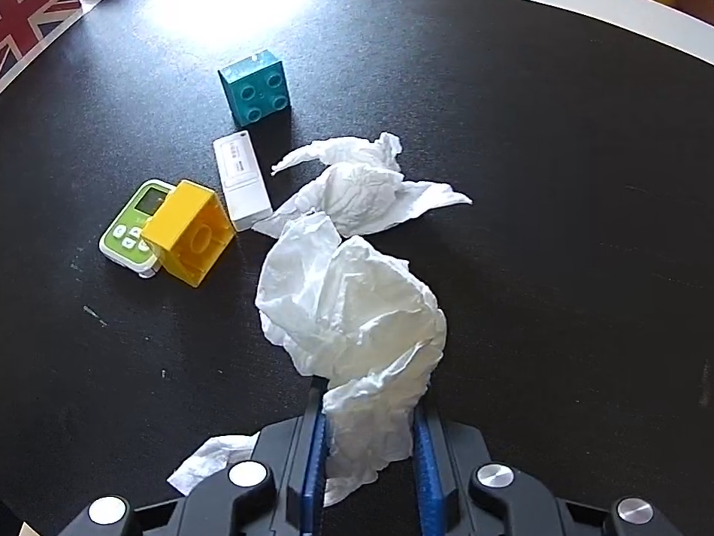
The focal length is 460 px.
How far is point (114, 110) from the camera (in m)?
0.263
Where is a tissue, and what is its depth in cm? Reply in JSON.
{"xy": [348, 311], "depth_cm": 10.3}
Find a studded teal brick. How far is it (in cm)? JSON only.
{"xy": [255, 83], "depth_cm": 22.2}
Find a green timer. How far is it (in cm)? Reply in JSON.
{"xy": [122, 243], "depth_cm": 19.7}
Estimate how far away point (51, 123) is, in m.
0.267
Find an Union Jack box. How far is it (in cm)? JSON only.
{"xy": [22, 16], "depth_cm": 31.1}
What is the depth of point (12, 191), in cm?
23.6
